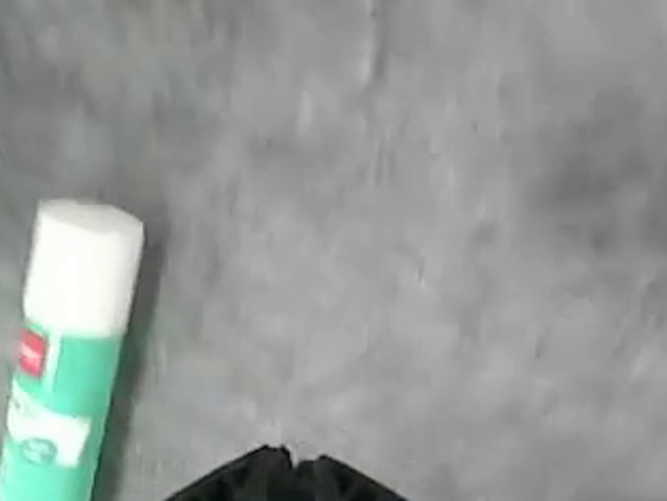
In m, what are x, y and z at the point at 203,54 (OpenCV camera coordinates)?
(-0.025, -0.038, 0.191)

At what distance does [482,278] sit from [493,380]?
22 mm

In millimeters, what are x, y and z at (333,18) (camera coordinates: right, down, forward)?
(0, -44, 187)

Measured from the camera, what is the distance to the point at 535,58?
184mm

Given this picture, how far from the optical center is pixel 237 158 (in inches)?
7.63

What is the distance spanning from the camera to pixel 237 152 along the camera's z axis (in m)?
0.194

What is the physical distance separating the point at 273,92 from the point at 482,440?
0.083 metres

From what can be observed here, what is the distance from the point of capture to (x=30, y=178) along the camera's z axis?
199mm

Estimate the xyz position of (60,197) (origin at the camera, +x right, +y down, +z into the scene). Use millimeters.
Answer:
(-55, -11, 199)

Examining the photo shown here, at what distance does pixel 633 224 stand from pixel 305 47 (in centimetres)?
7.3

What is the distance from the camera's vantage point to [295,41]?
18.8cm

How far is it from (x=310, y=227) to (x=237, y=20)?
0.042 m

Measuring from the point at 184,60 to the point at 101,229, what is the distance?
0.120ft

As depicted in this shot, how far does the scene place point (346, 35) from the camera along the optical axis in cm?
18.7

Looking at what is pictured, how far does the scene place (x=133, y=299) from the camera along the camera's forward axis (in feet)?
0.633

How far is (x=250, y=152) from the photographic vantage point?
0.193 m

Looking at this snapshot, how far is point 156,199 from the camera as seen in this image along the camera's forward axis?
197 mm

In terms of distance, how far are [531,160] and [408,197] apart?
0.025m
